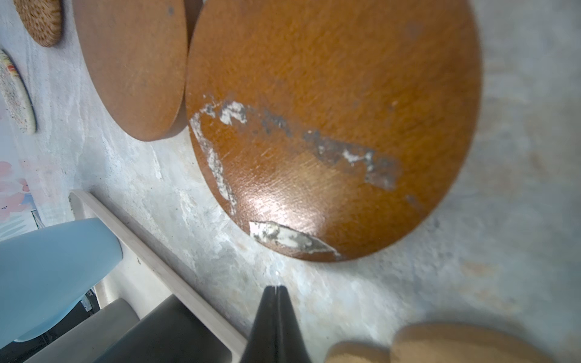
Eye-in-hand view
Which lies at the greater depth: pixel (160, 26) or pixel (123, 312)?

pixel (123, 312)

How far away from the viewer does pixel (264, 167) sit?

0.087 metres

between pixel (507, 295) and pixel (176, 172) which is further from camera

pixel (176, 172)

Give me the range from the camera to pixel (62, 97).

0.209 metres

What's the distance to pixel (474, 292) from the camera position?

0.069 metres

